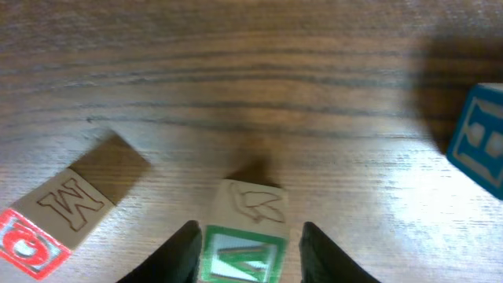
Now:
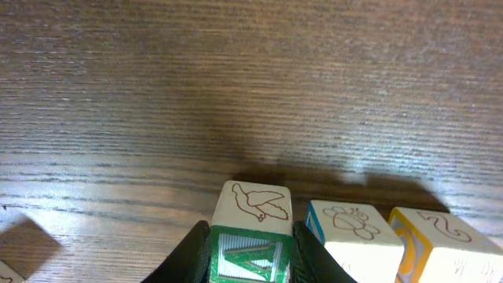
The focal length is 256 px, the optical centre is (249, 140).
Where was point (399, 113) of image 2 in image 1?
out of view
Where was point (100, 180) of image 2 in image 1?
[194, 78]
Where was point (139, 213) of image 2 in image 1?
[240, 120]
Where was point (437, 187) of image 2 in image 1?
out of view
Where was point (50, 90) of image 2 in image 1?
out of view
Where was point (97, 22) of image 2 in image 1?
out of view
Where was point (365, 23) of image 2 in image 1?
out of view
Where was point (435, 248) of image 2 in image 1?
out of view
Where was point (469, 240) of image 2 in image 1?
out of view
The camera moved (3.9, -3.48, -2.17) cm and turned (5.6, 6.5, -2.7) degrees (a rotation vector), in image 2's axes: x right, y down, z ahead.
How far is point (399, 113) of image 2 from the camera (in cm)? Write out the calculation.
Same point in image 1: out of view, so can't triangulate
Depth ~ 11.1 cm
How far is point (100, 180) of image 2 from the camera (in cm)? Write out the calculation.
Same point in image 1: (194, 78)
Lens distortion: small
Without the rotation = (194, 78) rotated by (-5.6, -6.5, 2.7) degrees = (167, 99)
Shift in y = 99 - 180 = -81 px
Pixels from centre = 99 - 140 = -41 px
Depth = (focal length * move down - pixels from centre * move ahead) / shift = (256 * (-3.48) - (-41) * (-2.17)) / (-81) = (-890.88 - 88.97) / (-81) = -979.85 / (-81) = 12.1 cm
